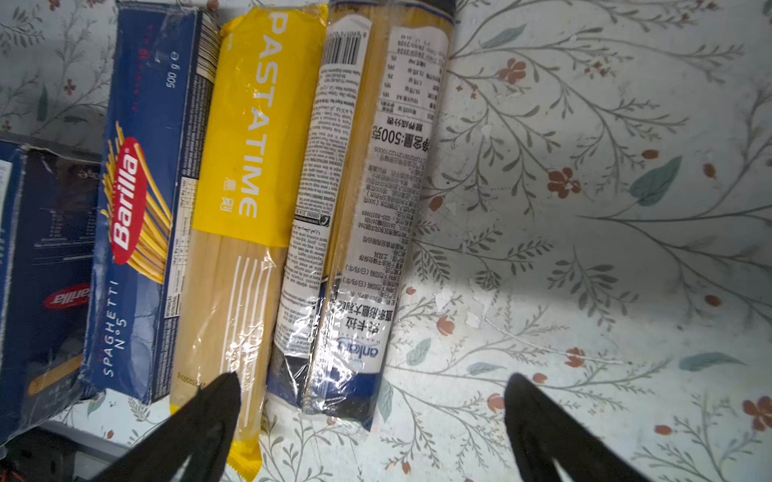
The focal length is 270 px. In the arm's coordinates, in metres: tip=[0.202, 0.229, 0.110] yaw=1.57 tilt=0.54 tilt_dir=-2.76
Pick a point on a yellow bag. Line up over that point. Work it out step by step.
Yellow bag: at (250, 146)
Where the gripper would land: (399, 314)
Offset right in the image ≈ -0.096 m
Offset up in the image ≈ 0.109 m
Image right, in the arm's axes = (cos(yaw), sin(yaw)) = (cos(1.57), sin(1.57)) = (0.001, 1.000)
Image up, in the arm's axes = (-sin(yaw), cos(yaw)) = (-1.000, 0.001)
Move = offset right · image right + offset up · image up = -0.096 · (0.001, 1.000) + 0.109 · (-1.000, 0.001) = (-0.109, -0.096) m
New position = tip + move = (0.202, 0.229) + (-0.109, -0.096) = (0.093, 0.133) m
Distance to move = √((-0.109)² + (-0.096)²) = 0.145 m
Lined up before moving (within 0.02 m)? 0.145 ≥ 0.02, so no
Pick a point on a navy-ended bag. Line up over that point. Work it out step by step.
Navy-ended bag: at (367, 188)
Where the gripper would land: (399, 314)
Offset right in the image ≈ -0.017 m
Offset up in the image ≈ 0.080 m
Image right, in the arm's axes = (cos(yaw), sin(yaw)) = (cos(1.57), sin(1.57)) = (0.001, 1.000)
Image up, in the arm's axes = (-sin(yaw), cos(yaw)) = (-1.000, 0.001)
Move = offset right · image right + offset up · image up = -0.017 · (0.001, 1.000) + 0.080 · (-1.000, 0.001) = (-0.080, -0.017) m
New position = tip + move = (0.202, 0.229) + (-0.080, -0.017) = (0.122, 0.212) m
Distance to move = √((-0.080)² + (-0.017)²) = 0.082 m
Lined up before moving (within 0.02 m)? 0.082 ≥ 0.02, so no
